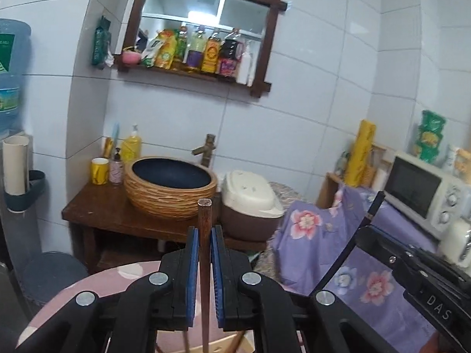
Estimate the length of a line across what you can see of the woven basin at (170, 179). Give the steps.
True span ≈ 34.2 cm
Opposite edges: (124, 183), (215, 193)
Span in the image = √((215 - 124)² + (193 - 183)²) = 92 px
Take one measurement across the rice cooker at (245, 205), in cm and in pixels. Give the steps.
True span ≈ 21.8 cm
Opposite edges: (221, 205), (281, 207)
Span in the image = √((281 - 221)² + (207 - 205)²) = 60 px
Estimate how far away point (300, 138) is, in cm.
121.3
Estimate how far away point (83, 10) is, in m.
0.584
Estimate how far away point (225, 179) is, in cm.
89.8
